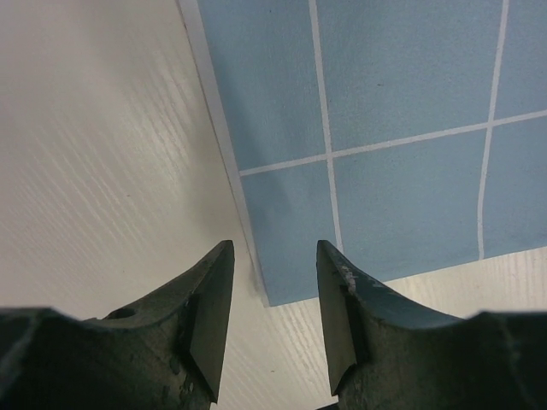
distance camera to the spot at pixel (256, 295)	19.5 cm
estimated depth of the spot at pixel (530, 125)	16.3 cm
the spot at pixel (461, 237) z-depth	19.0 cm
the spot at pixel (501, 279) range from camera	21.0 cm
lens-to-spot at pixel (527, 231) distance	19.2 cm
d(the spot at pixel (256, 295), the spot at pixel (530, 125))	16.8 cm
